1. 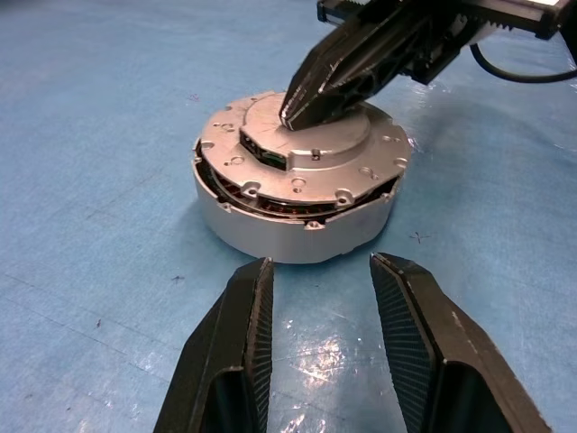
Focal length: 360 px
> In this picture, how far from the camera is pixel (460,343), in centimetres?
Approx. 6.2 cm.
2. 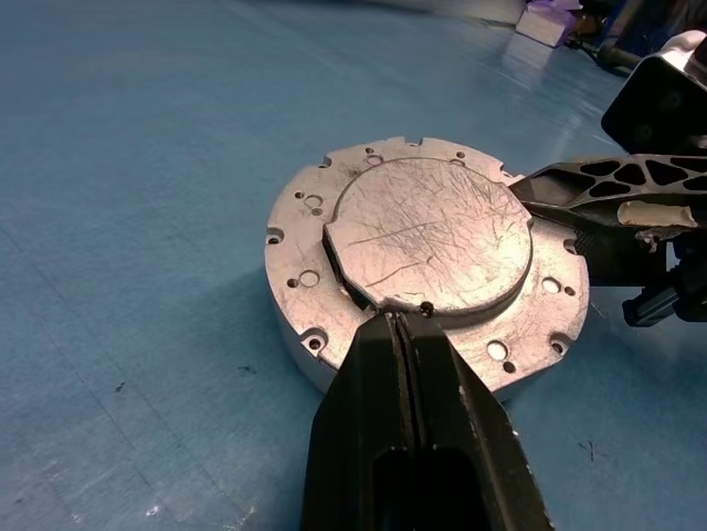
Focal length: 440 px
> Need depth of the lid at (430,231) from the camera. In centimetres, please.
Approx. 12.3 cm.
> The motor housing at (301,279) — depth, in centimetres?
Approx. 11.7 cm.
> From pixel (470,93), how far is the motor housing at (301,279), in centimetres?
Approx. 37.4 cm.
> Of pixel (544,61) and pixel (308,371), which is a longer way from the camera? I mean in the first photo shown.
Pixel (544,61).
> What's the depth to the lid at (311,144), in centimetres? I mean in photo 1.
Approx. 13.9 cm.
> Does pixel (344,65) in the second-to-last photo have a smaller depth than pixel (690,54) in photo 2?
Yes.
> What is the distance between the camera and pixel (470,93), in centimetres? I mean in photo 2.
Approx. 42.2 cm.
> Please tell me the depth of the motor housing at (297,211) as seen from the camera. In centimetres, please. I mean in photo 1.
Approx. 13.1 cm.
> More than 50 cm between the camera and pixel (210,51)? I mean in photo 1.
No.
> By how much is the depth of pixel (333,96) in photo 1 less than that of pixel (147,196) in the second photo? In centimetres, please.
4.7 cm.
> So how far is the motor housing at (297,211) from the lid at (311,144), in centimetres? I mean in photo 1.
Approx. 2.8 cm.
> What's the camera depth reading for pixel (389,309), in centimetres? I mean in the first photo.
Approx. 8.4 cm.
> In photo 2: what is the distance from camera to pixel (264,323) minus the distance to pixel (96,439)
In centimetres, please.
Approx. 4.0 cm.
